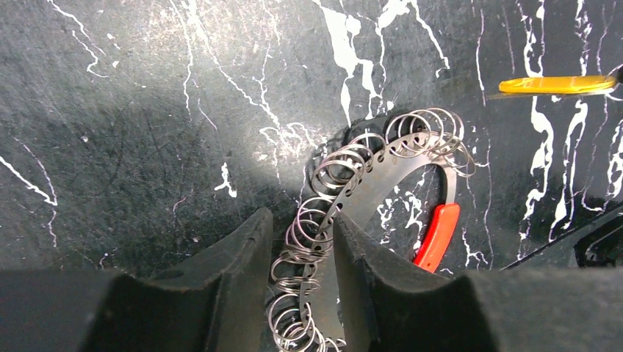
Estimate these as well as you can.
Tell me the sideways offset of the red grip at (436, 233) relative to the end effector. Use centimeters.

8.2 cm to the right

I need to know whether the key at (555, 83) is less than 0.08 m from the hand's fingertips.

no

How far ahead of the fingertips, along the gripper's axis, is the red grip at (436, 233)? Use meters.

0.016 m

